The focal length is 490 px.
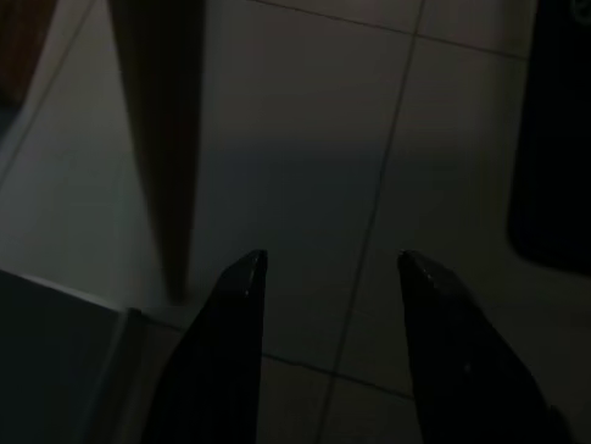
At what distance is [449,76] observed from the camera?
0.852 metres

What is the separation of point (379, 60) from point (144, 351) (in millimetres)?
631

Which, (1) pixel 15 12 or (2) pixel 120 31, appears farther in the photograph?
(1) pixel 15 12

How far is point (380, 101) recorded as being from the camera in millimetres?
846

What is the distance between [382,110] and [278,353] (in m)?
0.443

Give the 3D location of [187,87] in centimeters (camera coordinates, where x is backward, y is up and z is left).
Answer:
(-30.7, 8.6, 6.9)

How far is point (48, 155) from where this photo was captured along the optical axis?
83.8cm

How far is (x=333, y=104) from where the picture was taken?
848 millimetres

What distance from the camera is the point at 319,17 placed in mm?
891

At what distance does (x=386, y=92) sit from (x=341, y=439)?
0.568m

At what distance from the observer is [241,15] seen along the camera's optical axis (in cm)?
89.7

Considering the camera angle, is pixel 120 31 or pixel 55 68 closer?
pixel 120 31

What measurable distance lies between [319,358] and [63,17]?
77.9cm

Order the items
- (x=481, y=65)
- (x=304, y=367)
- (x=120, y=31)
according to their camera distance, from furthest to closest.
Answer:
(x=481, y=65) → (x=304, y=367) → (x=120, y=31)

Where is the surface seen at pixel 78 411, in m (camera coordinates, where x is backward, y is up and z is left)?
(-0.583, -0.227, 0.260)

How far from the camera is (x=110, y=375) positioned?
64.7 cm

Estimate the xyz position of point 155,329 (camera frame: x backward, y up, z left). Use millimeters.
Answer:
(-743, -164, 213)

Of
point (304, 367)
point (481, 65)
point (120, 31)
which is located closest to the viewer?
point (120, 31)

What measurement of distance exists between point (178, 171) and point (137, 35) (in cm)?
14.0

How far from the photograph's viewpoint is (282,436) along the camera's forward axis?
2.274 ft

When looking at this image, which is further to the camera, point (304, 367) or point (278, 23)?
point (278, 23)

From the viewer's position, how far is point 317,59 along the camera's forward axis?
2.853 feet

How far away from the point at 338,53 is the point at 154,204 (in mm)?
561
